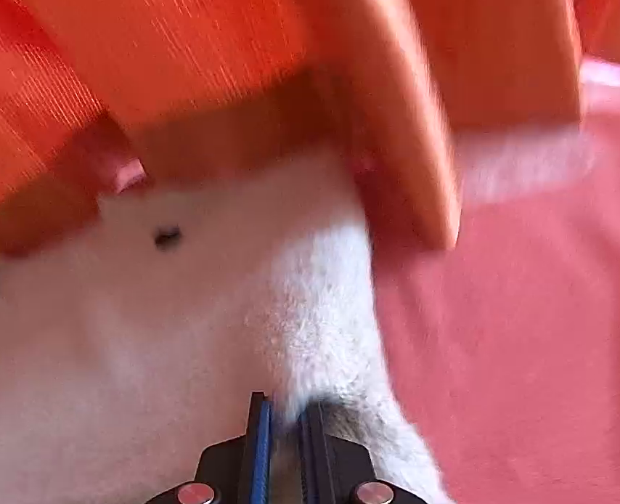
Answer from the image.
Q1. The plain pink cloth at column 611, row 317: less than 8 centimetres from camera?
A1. no

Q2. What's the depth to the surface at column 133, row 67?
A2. ~20.9 centimetres

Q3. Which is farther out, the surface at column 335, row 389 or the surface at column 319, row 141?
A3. the surface at column 319, row 141

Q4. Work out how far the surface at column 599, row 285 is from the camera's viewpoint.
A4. ~15.3 centimetres

